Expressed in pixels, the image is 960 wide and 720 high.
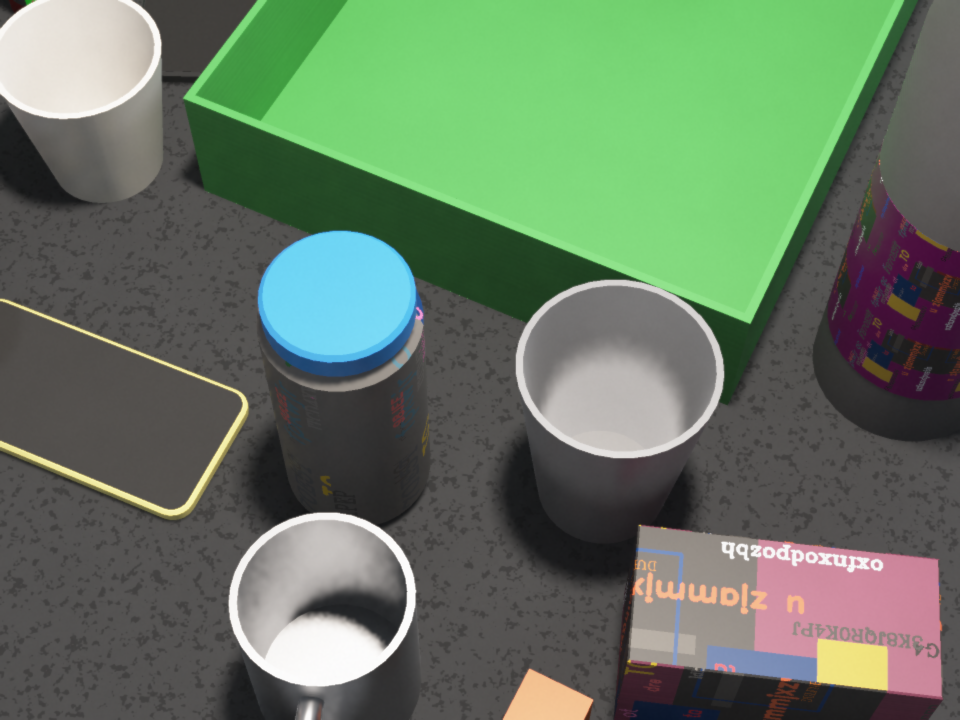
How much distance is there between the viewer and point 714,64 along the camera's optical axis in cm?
90.0

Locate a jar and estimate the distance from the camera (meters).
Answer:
(347,374), 0.633 meters

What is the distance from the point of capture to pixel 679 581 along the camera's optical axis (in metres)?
0.659

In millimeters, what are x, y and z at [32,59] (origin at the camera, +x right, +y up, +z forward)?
(-231, 155, 826)

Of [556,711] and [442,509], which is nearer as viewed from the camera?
[556,711]

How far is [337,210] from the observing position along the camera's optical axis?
810 millimetres

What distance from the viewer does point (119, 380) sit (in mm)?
785

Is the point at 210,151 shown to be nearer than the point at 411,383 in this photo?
No

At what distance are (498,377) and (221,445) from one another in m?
0.140

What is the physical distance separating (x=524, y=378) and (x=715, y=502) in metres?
0.140

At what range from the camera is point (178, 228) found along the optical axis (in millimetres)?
843

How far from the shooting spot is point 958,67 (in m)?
0.587

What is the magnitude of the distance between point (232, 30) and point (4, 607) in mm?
355

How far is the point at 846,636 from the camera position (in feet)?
2.121

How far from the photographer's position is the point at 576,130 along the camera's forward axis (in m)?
0.875

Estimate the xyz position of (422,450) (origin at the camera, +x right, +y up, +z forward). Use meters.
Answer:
(-0.026, -0.041, 0.726)

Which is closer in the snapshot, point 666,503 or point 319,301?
point 319,301

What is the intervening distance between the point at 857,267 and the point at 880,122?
0.654 ft
